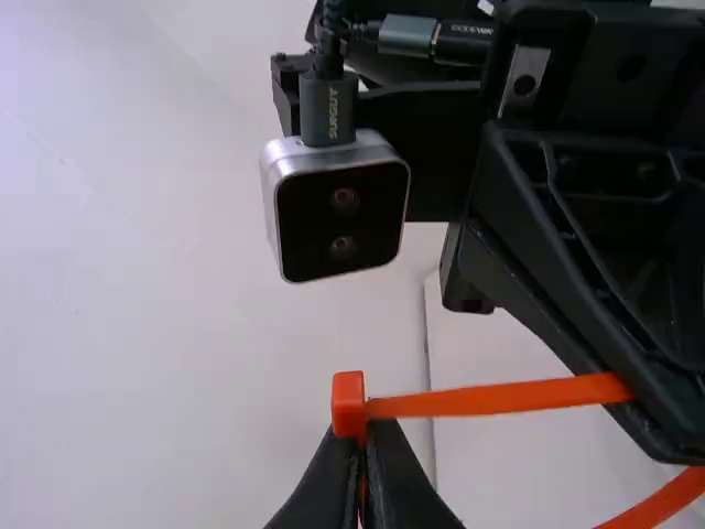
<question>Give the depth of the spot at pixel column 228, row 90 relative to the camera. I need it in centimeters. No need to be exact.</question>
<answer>85 cm</answer>
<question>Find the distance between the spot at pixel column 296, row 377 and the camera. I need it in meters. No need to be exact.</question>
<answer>0.55 m</answer>
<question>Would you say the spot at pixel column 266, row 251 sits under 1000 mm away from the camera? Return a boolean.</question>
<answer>True</answer>
